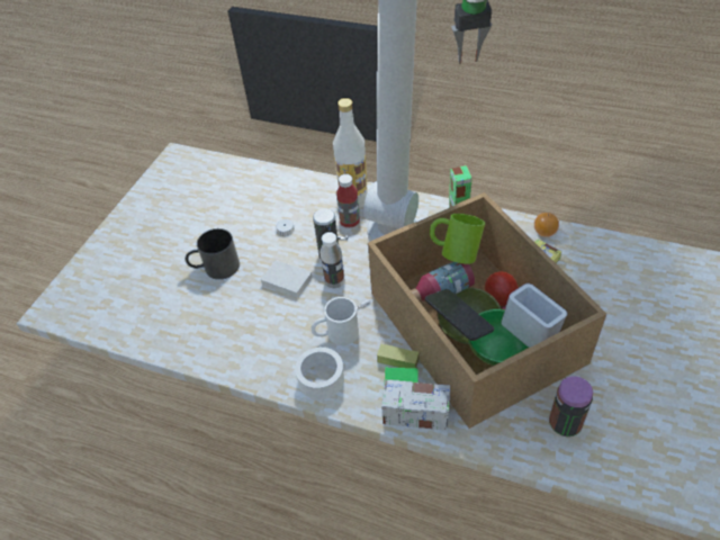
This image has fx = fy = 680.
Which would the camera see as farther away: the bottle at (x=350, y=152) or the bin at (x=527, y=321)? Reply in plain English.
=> The bottle is more distant.
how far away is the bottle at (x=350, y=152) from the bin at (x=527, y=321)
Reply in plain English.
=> ~2.0 ft
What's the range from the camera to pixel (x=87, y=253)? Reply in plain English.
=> I'd say 5.7 ft.
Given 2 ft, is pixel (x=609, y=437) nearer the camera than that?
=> nope
